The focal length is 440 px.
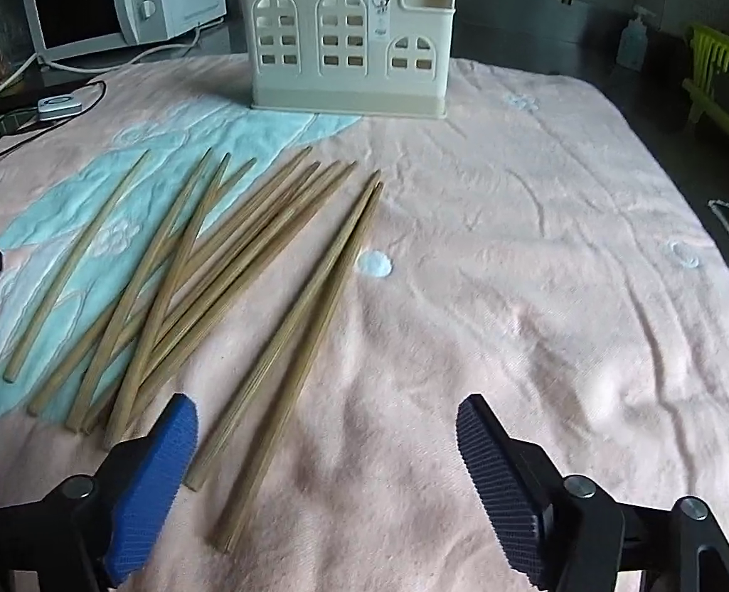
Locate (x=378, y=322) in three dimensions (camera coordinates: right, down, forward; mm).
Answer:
(7, 13, 211)

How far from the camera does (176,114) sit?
0.410m

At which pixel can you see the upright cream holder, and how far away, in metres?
(350, 43), 0.344 metres

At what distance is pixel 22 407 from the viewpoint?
0.536 ft

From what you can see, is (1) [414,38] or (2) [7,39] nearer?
(1) [414,38]

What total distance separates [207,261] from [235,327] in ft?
0.182

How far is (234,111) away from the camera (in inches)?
16.08

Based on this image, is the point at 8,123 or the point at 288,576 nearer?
the point at 288,576

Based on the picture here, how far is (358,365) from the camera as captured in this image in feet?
0.636

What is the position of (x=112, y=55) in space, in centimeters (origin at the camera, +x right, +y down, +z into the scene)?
(-54.6, -53.7, 74.2)

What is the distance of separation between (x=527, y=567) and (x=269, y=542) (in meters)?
0.100

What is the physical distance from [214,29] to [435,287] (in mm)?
972

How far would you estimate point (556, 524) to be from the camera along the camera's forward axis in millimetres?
69

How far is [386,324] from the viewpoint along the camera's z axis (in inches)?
8.27

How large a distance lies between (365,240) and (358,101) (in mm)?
197

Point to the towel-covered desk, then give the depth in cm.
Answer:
[538,267], 24.3 cm

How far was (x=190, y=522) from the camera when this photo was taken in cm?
13.8

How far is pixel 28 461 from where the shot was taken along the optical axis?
0.471ft

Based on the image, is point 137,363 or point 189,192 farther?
point 189,192
